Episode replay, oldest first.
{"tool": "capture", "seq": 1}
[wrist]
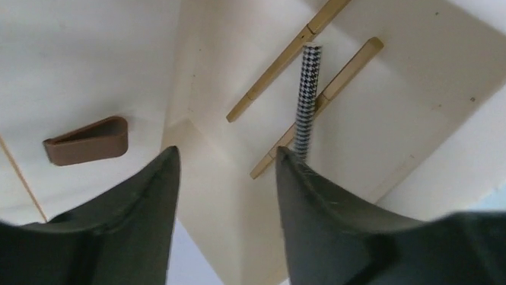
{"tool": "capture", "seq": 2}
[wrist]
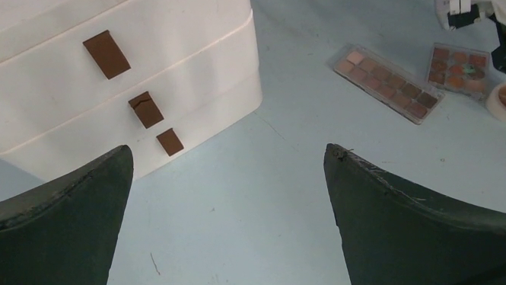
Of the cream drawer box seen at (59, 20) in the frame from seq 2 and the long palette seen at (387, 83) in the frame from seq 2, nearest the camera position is the cream drawer box.
